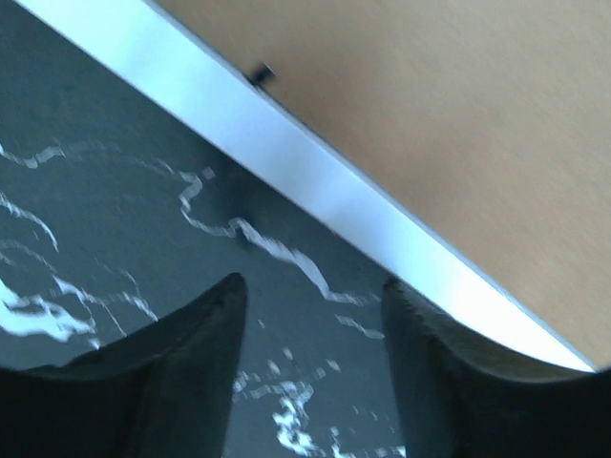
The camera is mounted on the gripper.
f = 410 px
Operator: Which is nearest the camera out of pixel (129, 321) and pixel (357, 165)? Tell me briefly.
Robot: Pixel (357, 165).
Operator: Is it the case that pixel (345, 207) is closer to the camera than pixel (39, 143)? (yes/no)
Robot: Yes
Operator: camera to pixel (423, 385) distance pls
Answer in meters. Tell me briefly.
Robot: Close to 0.089 m.
Operator: How far off is pixel (165, 126) from whoever took this picture? Answer in meters. Tell me briefly.
Robot: 0.132 m from the camera.
Operator: What is the Euclidean distance between pixel (39, 143) and pixel (345, 207)? Answer in meters. Tell me briefly.
Robot: My estimate is 0.101 m.
Operator: i need the depth for pixel (91, 37)
Answer in meters. Tell me briefly.
Robot: 0.089 m or so.
Operator: Give an estimate of the distance between pixel (129, 321) and pixel (357, 165). Answer in meters. Tell me briefly.
Robot: Approximately 0.118 m.
